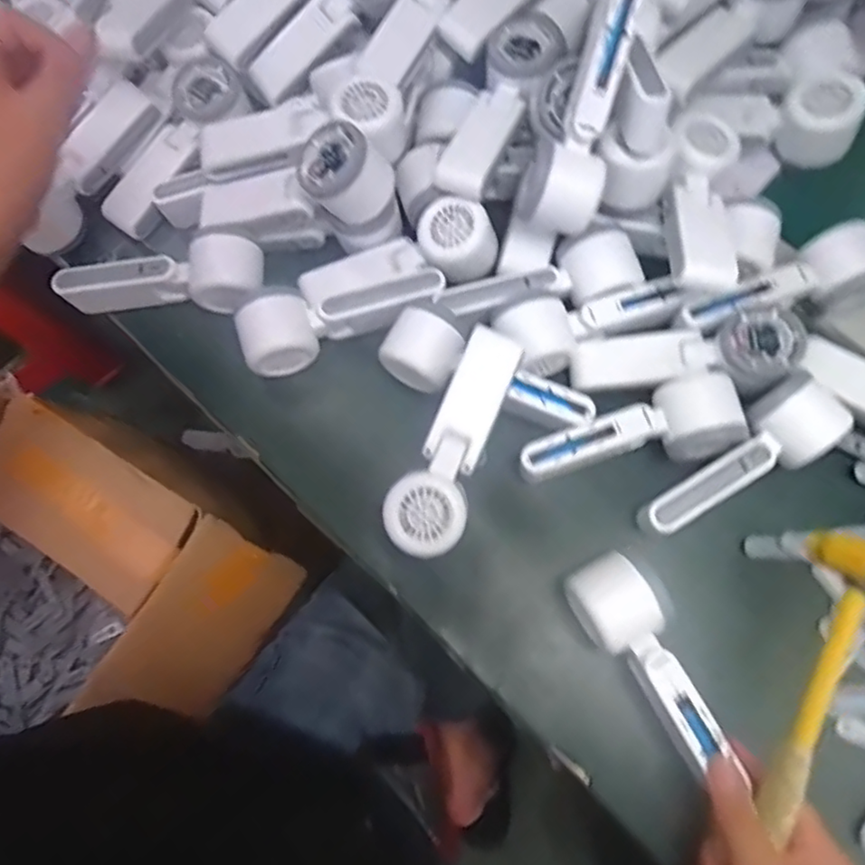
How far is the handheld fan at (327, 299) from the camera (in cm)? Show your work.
Endpoints: (242, 355), (424, 258)
True span ≈ 16.7 cm
Span in the image = √((424 - 242)² + (355 - 258)²) = 206 px
Focal length ≈ 620 px
Depth = focal length · true span / span in the image = 620 · 16.7 / 206 = 50.3 cm
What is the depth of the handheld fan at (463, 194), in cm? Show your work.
Endpoints: (498, 84), (459, 281)
True span ≈ 16.2 cm
Span in the image = √((498 - 459)² + (281 - 84)²) = 201 px
Depth = focal length · true span / span in the image = 620 · 16.2 / 201 = 50.0 cm
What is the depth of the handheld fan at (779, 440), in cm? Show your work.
Endpoints: (645, 530), (829, 391)
True span ≈ 16.8 cm
Span in the image = √((829 - 645)² + (530 - 391)²) = 231 px
Depth = focal length · true span / span in the image = 620 · 16.8 / 231 = 45.1 cm
